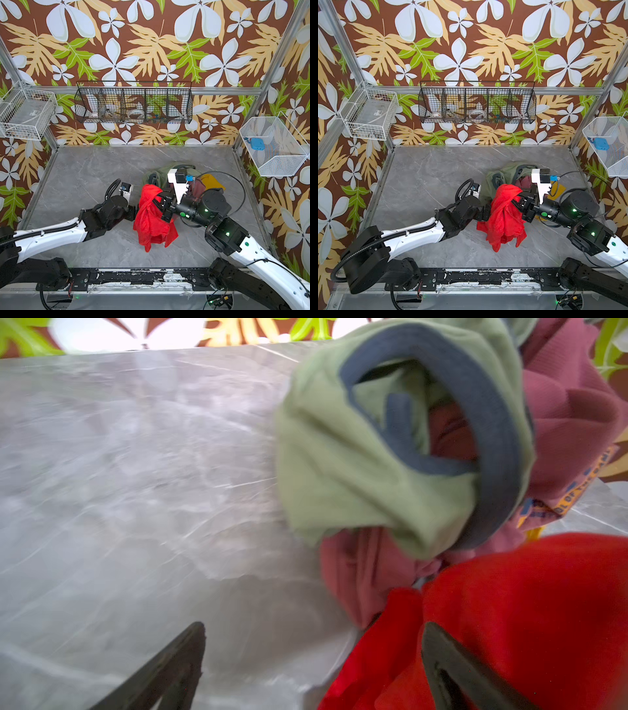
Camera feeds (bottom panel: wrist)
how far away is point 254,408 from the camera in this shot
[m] approx. 0.346 m
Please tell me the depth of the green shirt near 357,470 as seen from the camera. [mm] approx. 122 mm
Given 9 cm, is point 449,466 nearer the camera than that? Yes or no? no
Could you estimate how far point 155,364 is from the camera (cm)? approx. 36.0 cm
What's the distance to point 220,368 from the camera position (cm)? approx. 38.1 cm
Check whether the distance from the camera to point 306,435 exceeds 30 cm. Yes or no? no
